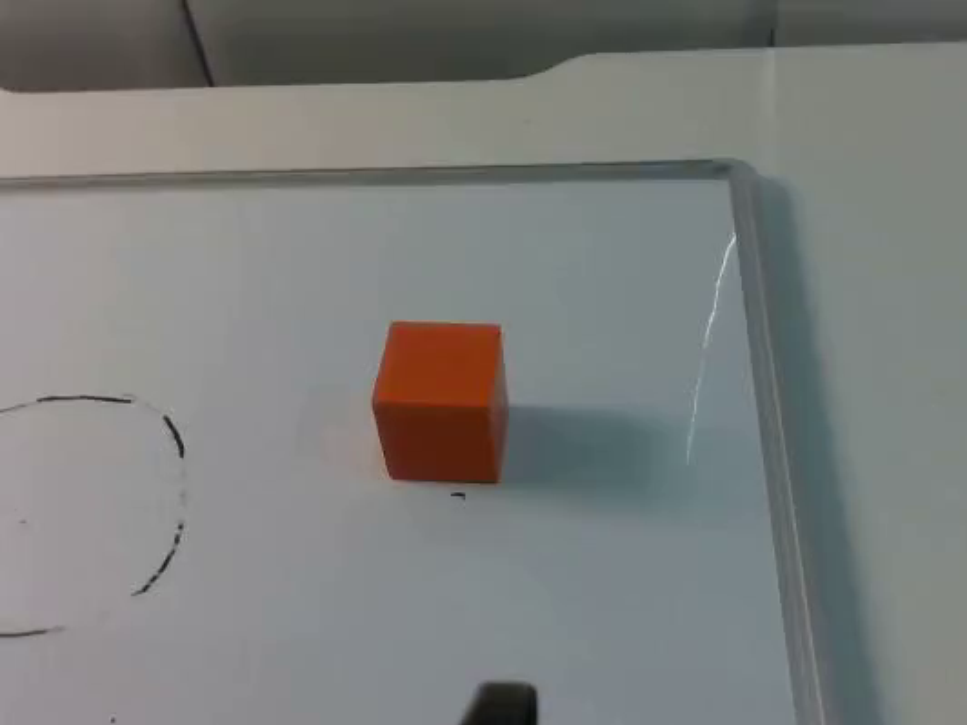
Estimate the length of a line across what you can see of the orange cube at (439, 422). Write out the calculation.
Real size ≈ 6.7 cm
Opposite edges: (439, 324), (439, 480)
Size in the image = 480 - 324 = 156 px
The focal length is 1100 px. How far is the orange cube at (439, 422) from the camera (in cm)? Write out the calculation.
Distance = focal length × real size / size in the image = 1100 × 6.7 / 156 = 47.2 cm
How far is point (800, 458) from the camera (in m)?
0.497
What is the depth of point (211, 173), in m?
0.648
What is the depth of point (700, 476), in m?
0.486
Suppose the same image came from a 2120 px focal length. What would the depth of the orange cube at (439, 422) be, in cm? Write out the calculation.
Distance = focal length × real size / size in the image = 2120 × 6.7 / 156 = 91.1 cm
